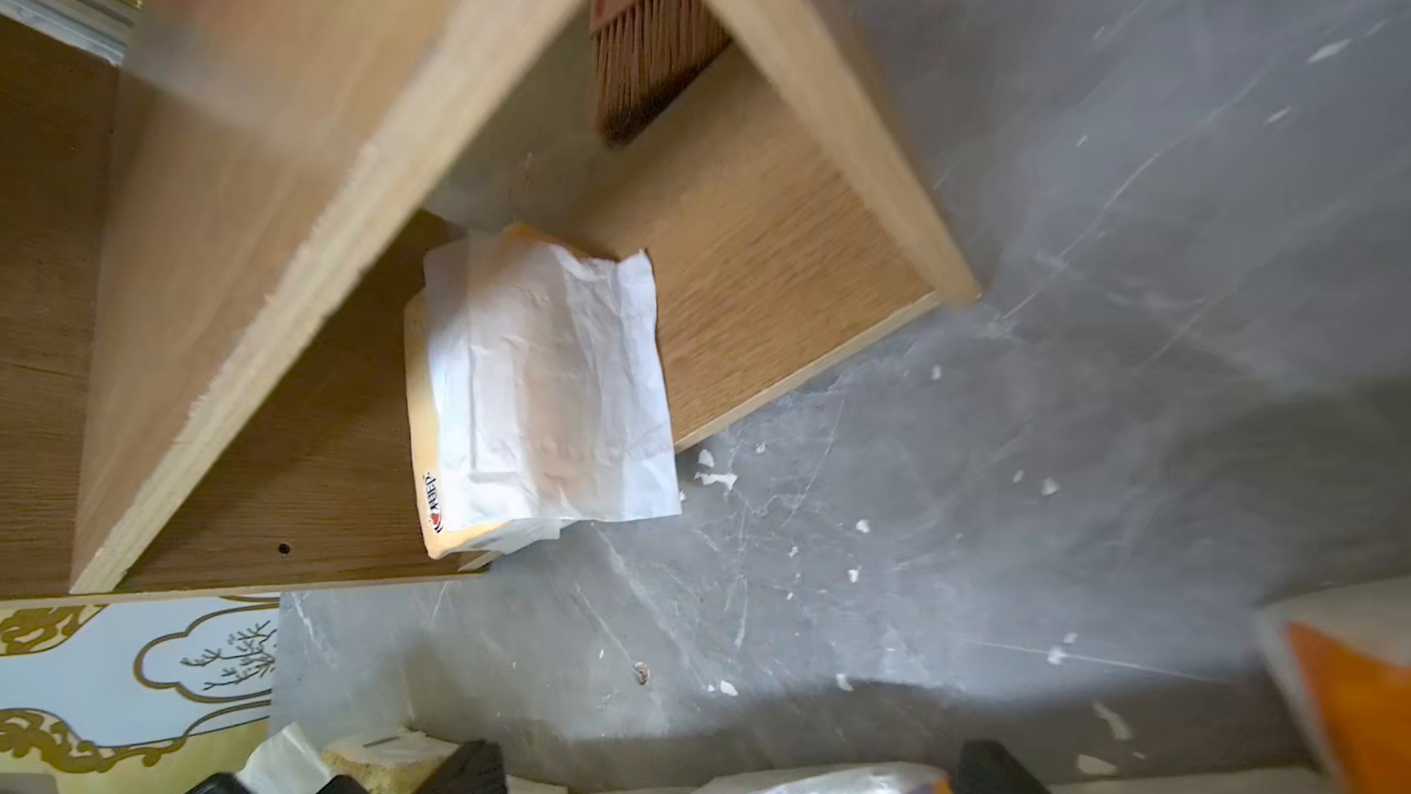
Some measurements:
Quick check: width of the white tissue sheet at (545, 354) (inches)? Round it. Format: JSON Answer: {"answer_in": 4}
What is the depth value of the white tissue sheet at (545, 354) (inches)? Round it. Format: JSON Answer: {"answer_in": 9}
